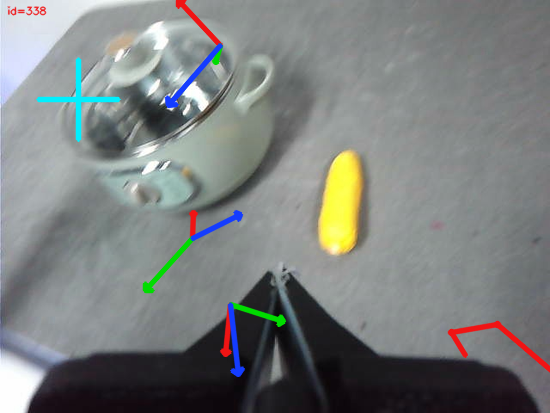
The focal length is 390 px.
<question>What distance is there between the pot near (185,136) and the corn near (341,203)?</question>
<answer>18.0 cm</answer>
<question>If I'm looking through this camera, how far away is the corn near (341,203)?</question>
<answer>42.0 cm</answer>
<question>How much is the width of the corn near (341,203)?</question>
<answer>4.5 cm</answer>
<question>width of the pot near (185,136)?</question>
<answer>25.6 cm</answer>
